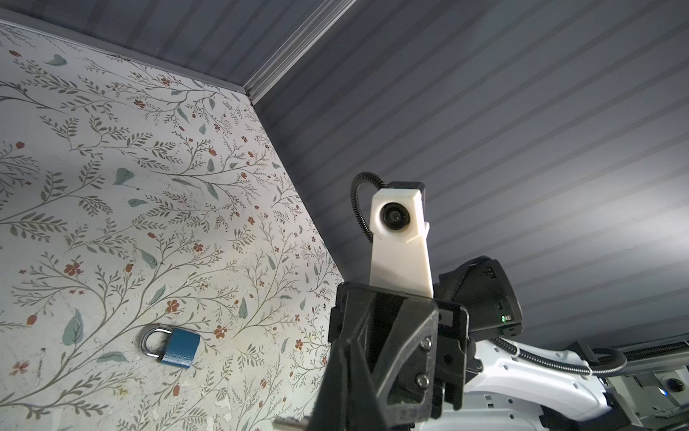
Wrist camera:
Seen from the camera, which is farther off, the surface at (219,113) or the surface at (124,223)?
The surface at (219,113), I'd say.
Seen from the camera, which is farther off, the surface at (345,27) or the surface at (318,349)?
The surface at (345,27), I'd say.
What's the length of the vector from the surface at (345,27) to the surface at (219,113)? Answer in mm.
My estimate is 373 millimetres.
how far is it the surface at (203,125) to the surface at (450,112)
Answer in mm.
Looks like 549 millimetres.
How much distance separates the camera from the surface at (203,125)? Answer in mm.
It's about 498 millimetres away.
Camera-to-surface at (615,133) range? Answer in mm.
The depth is 478 millimetres.
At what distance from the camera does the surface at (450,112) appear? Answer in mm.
Its depth is about 571 millimetres.
